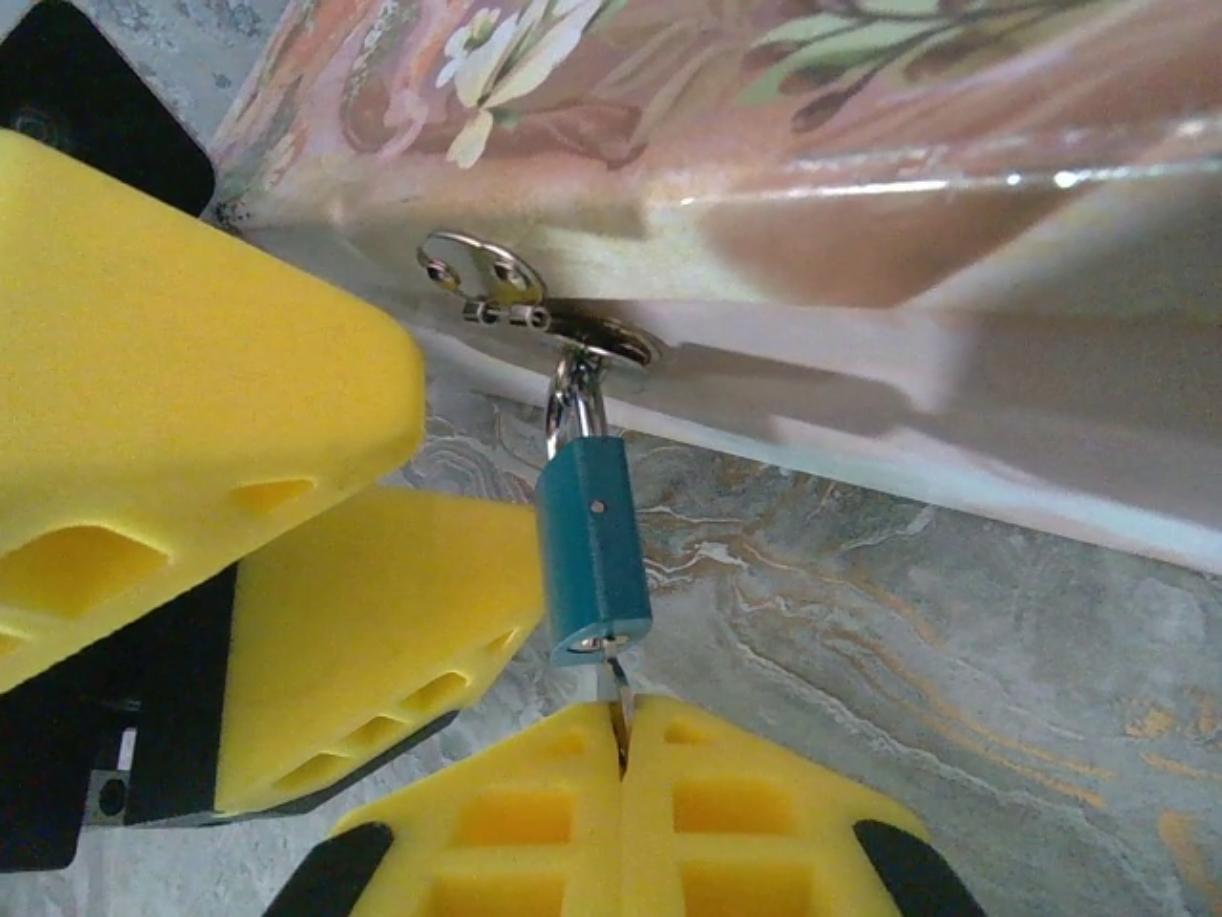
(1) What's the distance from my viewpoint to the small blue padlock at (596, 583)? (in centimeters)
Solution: It's 9.0 cm away.
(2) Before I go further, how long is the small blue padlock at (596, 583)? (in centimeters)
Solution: About 4.2 cm, I think.
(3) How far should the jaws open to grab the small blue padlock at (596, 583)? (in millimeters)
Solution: Something like 12 mm.
